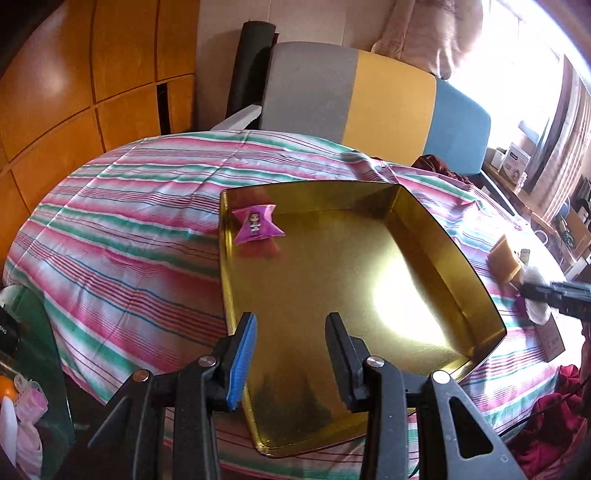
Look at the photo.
The spot at pixel (168, 403) from the spot at pixel (362, 271), distance in millimeters? Digits only. 241
Camera-wise, the spot at pixel (150, 307) or the spot at pixel (258, 208), which is closer? spot at pixel (150, 307)
What is the depth value of the spot at pixel (310, 170) in millimeters? Digits only. 412
Depth of the spot at pixel (375, 136) from the viewer in millimeters? Digits only. 836
how far away is the spot at pixel (220, 360) from the camera in this shot
Measure in millimeters. Digits only. 79
